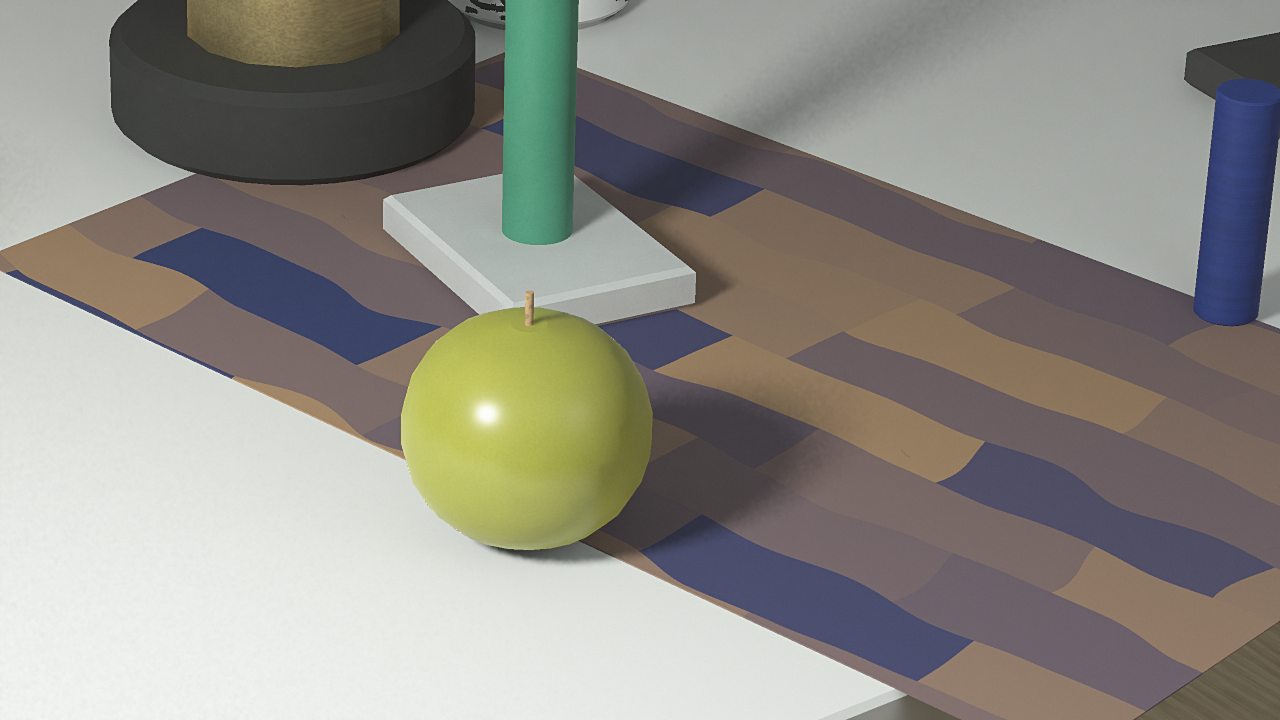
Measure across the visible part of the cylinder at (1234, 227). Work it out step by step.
Physical size ~ 8.3 cm
Opposite edges: (1224, 325), (1251, 79)
Apparent size = sqrt((1251 - 1224)**2 + (325 - 79)**2) = 247 px
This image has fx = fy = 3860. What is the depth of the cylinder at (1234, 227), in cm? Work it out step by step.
Distance from the camera = focal length * physical size / apparent size = 3860 * 8.3 / 247 = 129.7 cm
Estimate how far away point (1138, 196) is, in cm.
136.8
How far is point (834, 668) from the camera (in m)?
1.077
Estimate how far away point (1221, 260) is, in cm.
126.6
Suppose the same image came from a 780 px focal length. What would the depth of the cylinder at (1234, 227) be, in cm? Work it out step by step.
Distance from the camera = focal length * physical size / apparent size = 780 * 8.3 / 247 = 26.2 cm
